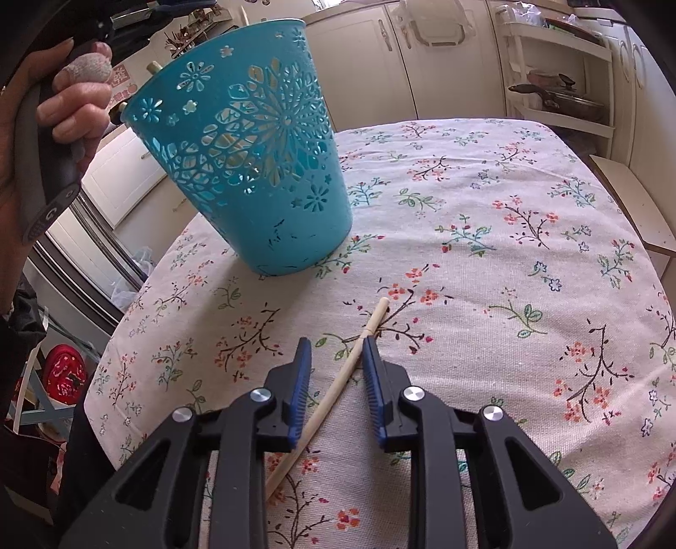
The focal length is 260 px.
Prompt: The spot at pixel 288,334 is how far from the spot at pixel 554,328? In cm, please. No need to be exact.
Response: 15 centimetres

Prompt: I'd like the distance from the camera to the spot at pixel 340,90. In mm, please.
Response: 854 millimetres

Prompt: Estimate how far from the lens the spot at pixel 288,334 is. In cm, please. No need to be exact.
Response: 15 centimetres

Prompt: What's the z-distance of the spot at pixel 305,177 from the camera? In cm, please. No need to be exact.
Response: 14 centimetres

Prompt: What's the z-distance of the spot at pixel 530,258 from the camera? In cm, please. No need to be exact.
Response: 13 centimetres

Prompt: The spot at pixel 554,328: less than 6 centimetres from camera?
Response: No

